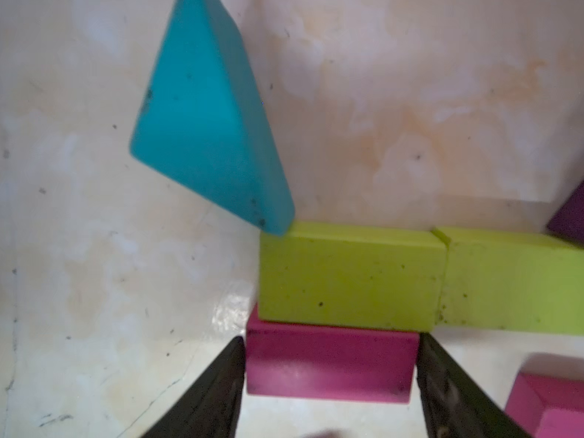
Prompt: how much to nudge the hand left or right for the magenta block seen at x=304, y=361
(in centimeters)
Response: 0.8 cm left.

Prompt: Depth to the magenta block seen at x=304, y=361, please.
Options: 4.8 cm | 8.8 cm | 2.6 cm | 1.4 cm
Response: 8.8 cm

